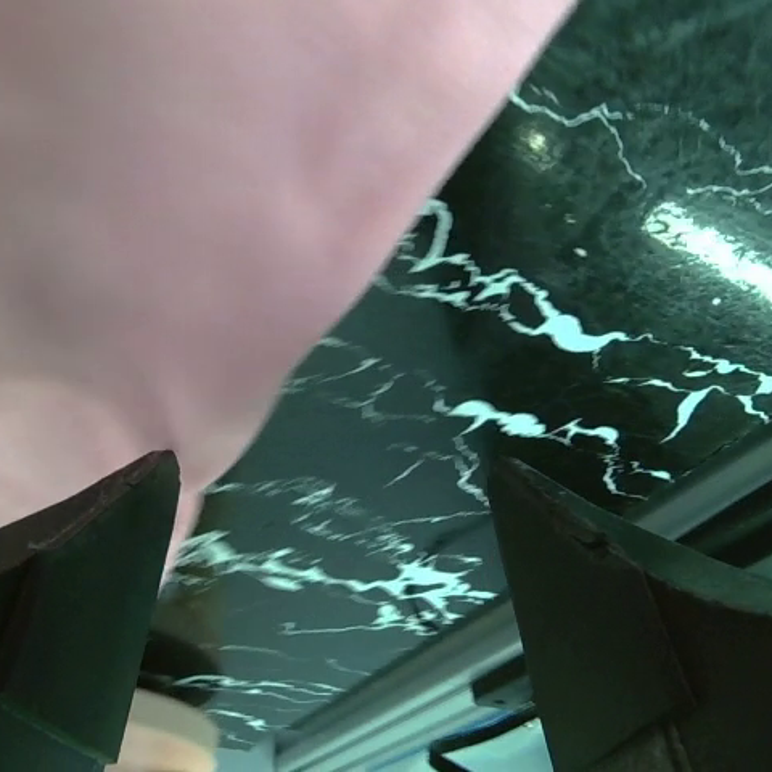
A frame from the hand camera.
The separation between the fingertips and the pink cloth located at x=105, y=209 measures eight centimetres.
